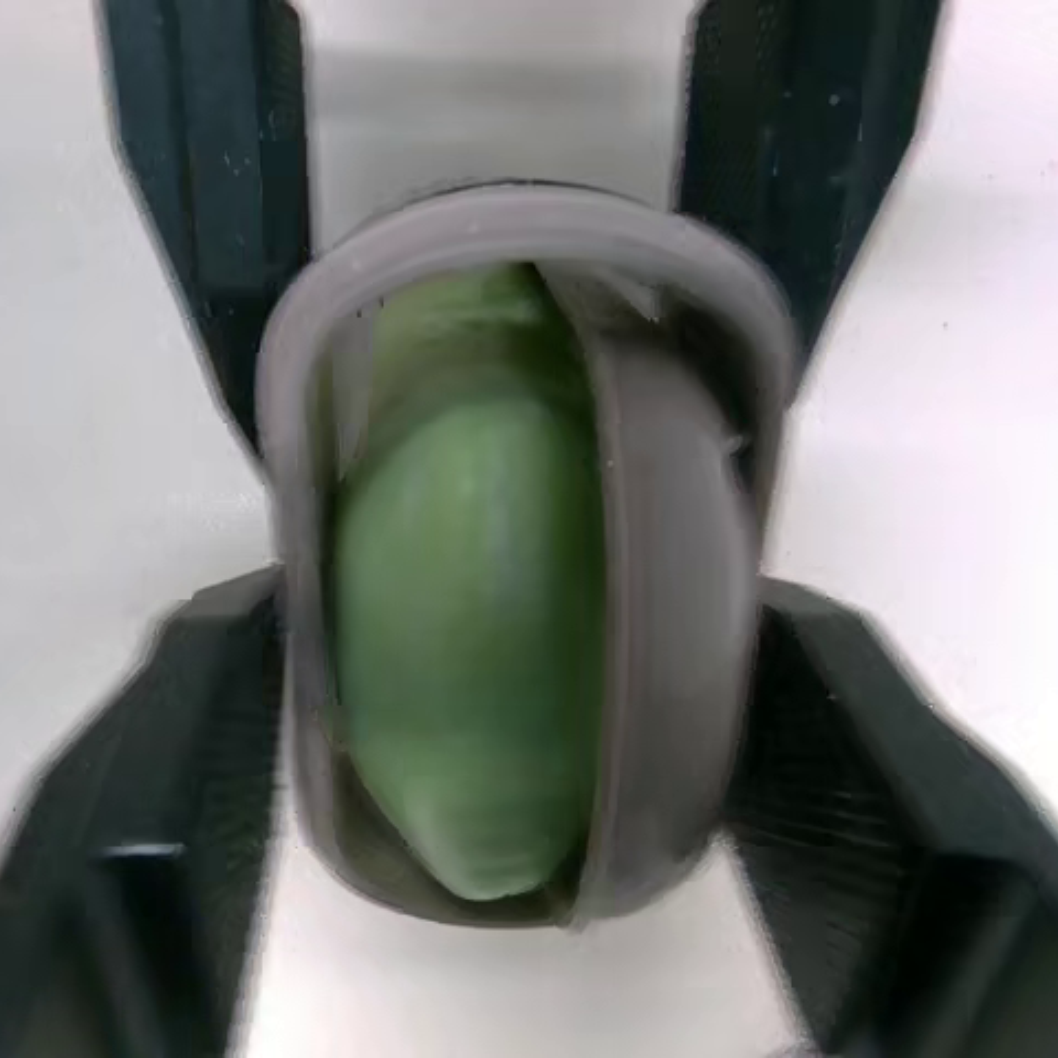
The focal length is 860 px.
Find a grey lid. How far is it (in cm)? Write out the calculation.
Pixel: (691, 408)
Edge pixels: (276, 520), (755, 590)
Size in the image = sqrt((755 - 276)^2 + (590 - 520)^2) = 484 px
Actual size: about 4.1 cm
Distance = focal length * actual size / size in the image = 860 * 4.1 / 484 = 7.3 cm
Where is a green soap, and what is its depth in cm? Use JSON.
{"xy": [470, 516], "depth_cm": 6.7}
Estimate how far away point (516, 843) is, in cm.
7.2
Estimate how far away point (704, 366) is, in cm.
7.7
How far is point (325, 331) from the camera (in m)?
0.074
